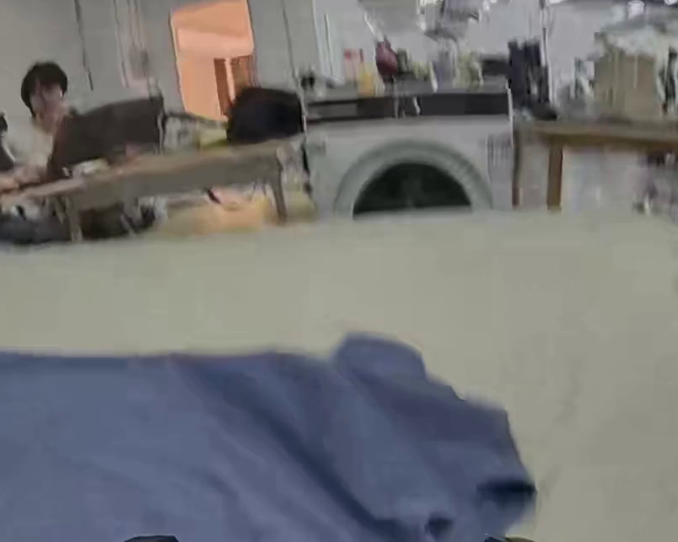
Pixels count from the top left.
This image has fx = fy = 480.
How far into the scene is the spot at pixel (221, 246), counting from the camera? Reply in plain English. Estimated at 990 mm.
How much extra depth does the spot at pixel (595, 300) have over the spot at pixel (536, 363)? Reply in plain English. 127 mm behind.
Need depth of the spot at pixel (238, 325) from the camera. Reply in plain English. It's 603 mm away.
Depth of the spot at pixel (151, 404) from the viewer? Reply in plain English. Around 413 mm.
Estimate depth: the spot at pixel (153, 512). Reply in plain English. The depth is 299 mm.
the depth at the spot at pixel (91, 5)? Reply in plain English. Around 5164 mm.
